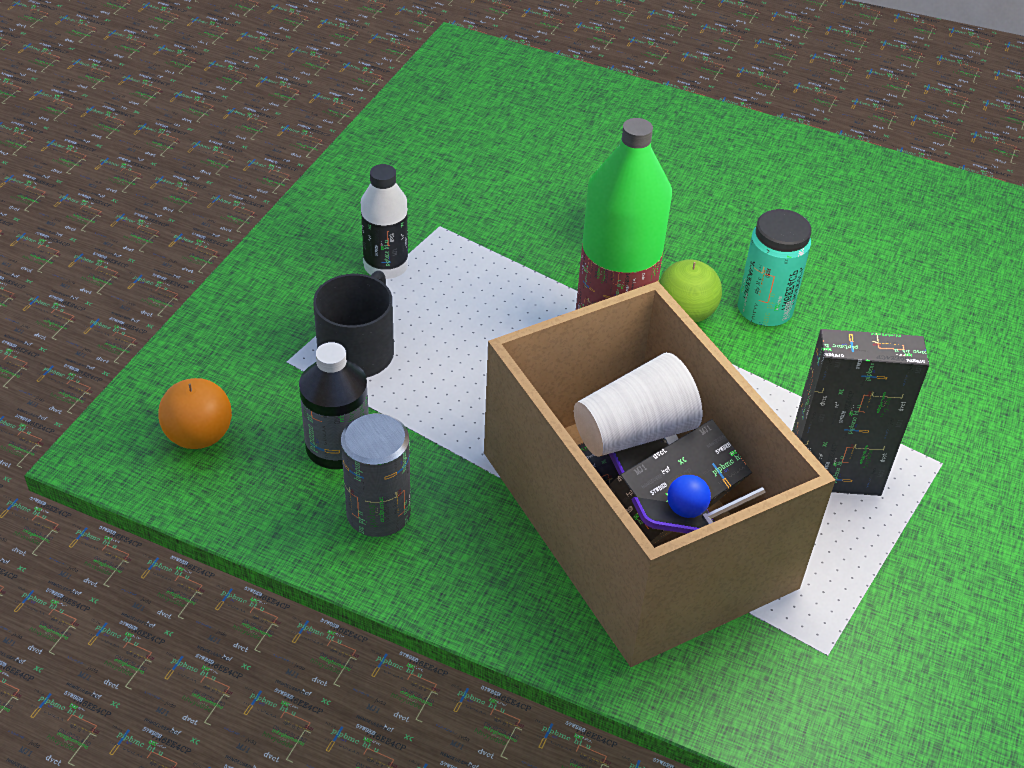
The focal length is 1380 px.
Prompt: Depth to the cup seen at (640, 407), please. Give it in m.
Response: Roughly 1.31 m.

Prompt: How much depth separates the box seen at (860, 404) from the bottle seen at (384, 224), in m?
Response: Roughly 0.24 m.

Prompt: Seen from the camera, which is farther off, the surface at (322, 56) or the surface at (670, 599)?
Response: The surface at (322, 56).

Prompt: Quick one: the surface at (95, 378) or the surface at (255, 294), which is farther out from the camera?
Response: The surface at (95, 378).

